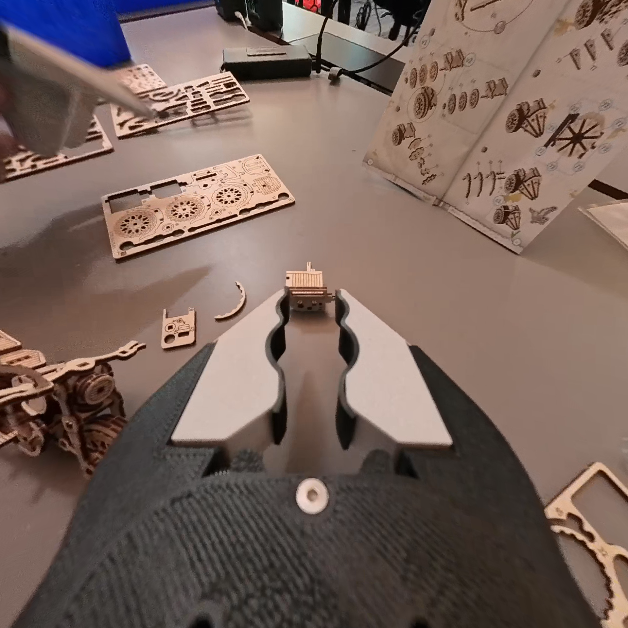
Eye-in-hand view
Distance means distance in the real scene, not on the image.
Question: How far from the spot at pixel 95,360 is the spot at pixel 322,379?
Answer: About 12.1 centimetres.

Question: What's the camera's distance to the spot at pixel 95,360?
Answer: About 12.7 centimetres.

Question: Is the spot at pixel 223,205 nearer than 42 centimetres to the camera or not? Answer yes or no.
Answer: Yes.

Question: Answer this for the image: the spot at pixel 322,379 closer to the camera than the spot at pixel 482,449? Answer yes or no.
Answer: No.

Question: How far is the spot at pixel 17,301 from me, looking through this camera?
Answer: About 19.6 centimetres.

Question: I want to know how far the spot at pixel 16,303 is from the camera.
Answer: About 19.5 centimetres.

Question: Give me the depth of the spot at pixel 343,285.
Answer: About 21.0 centimetres.

